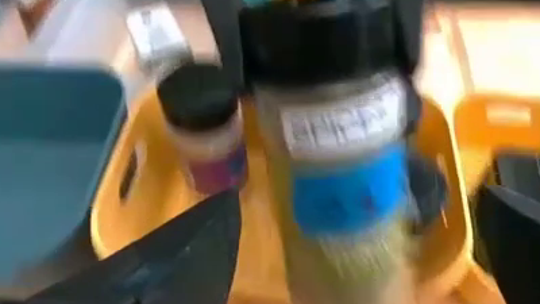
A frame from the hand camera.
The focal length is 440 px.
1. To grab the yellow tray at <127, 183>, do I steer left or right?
Left.
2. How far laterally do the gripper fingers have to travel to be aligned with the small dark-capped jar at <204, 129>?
7.2 cm left.
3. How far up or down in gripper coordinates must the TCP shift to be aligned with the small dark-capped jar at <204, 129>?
2.9 cm down.
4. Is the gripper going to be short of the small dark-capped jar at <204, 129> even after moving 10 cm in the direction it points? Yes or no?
Yes.
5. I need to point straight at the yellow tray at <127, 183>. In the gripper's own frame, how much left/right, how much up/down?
12.2 cm left, 6.4 cm down.
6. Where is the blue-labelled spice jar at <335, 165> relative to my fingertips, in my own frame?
0.3 cm left, 0.1 cm up, 2.5 cm forward.
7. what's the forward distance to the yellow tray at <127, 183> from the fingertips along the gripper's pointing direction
14.5 cm.
